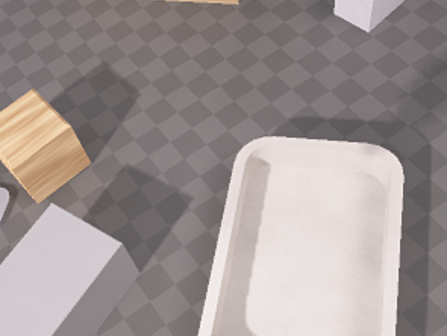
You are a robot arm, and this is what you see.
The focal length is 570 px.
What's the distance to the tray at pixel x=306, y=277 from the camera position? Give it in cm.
About 22.8 centimeters from the camera.
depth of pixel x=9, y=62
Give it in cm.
Maybe 32.0 centimeters.
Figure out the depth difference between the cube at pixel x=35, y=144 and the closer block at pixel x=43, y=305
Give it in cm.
My estimate is 4.0 centimeters.
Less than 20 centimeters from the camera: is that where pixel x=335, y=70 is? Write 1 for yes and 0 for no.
0
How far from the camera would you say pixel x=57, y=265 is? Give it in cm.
Its depth is about 21.2 centimeters.
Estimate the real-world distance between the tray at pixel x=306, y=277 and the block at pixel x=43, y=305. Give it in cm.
My estimate is 10.3 centimeters.
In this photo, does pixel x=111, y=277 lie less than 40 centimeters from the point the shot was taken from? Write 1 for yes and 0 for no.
1
